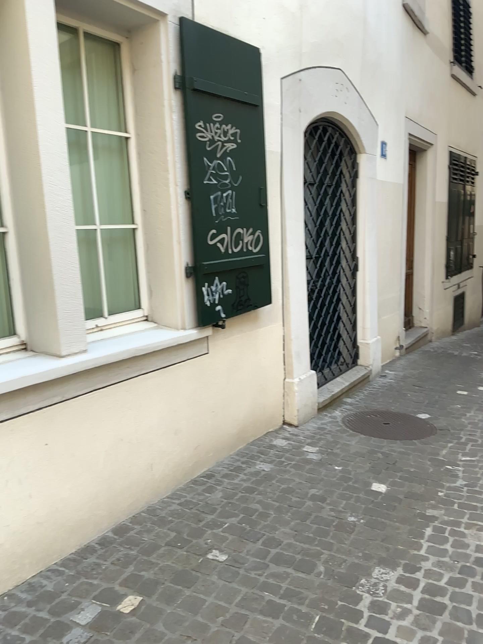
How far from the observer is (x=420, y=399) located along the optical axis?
4879 millimetres

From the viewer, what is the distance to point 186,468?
3.21m

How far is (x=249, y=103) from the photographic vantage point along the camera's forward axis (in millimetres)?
3459

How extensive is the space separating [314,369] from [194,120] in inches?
98.6

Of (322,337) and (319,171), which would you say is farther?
(322,337)

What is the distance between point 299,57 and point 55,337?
2.83 m

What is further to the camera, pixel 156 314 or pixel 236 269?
pixel 236 269

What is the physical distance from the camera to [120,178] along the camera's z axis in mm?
3100

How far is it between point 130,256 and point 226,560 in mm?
1744

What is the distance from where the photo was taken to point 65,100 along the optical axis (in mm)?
2742

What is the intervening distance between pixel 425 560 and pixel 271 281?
2125mm

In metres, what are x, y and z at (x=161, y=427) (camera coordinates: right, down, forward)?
(-0.46, 0.60, 3.01)

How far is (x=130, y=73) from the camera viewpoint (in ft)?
9.74

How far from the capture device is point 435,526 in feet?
8.91

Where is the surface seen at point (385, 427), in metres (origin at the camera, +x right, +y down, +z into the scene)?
(1.10, 0.83, 4.16)

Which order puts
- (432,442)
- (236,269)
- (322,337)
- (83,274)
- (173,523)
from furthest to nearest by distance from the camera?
(322,337), (432,442), (236,269), (83,274), (173,523)

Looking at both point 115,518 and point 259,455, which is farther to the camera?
point 259,455

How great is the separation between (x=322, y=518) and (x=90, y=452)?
122 cm

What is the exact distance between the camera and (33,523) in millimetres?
2312

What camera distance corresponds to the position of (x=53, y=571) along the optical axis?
2.34 m

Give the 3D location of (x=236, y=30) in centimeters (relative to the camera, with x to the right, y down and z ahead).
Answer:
(-4, -182, 337)

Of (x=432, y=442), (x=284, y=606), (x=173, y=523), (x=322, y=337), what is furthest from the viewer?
(x=322, y=337)

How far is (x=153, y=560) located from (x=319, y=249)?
9.50 ft
